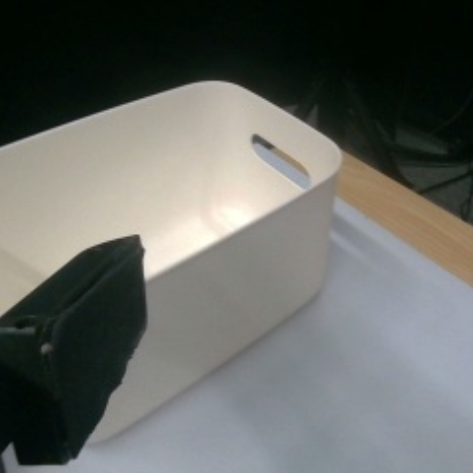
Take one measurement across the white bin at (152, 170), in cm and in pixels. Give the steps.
Actual size ≈ 22.5 cm
Edges: (94, 114), (189, 384)
Size in the image = √((189 - 94)² + (384 - 114)²) = 286 px
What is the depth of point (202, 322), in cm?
28.1
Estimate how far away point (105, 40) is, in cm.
112.8
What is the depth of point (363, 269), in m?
0.419
